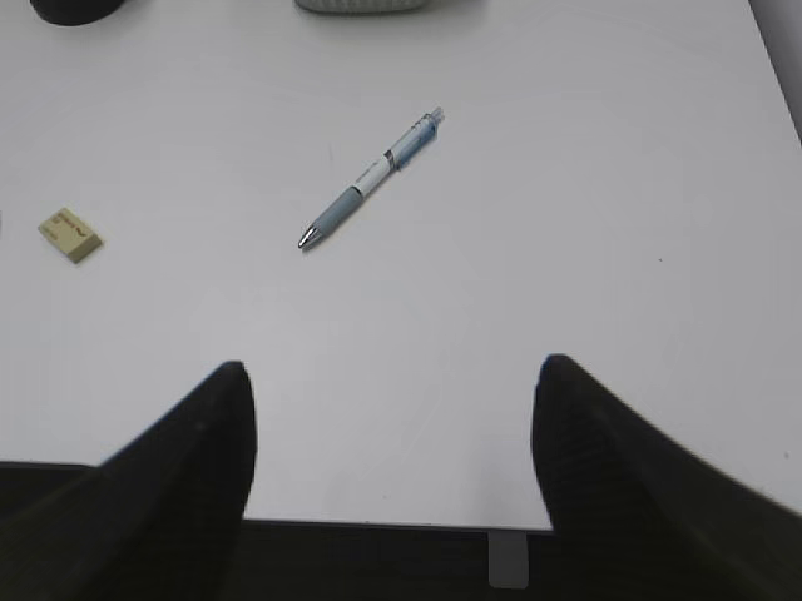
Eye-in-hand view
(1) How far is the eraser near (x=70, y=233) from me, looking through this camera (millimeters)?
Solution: From the lens, the eraser near (x=70, y=233) is about 377 mm away.
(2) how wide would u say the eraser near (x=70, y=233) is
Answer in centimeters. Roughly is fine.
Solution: The width of the eraser near (x=70, y=233) is 2 cm.
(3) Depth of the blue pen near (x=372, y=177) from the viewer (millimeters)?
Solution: The blue pen near (x=372, y=177) lies at roughly 398 mm from the camera.
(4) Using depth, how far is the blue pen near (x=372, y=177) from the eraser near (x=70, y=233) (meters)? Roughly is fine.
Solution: The eraser near (x=70, y=233) lies at a distance from the blue pen near (x=372, y=177) of about 0.19 m.
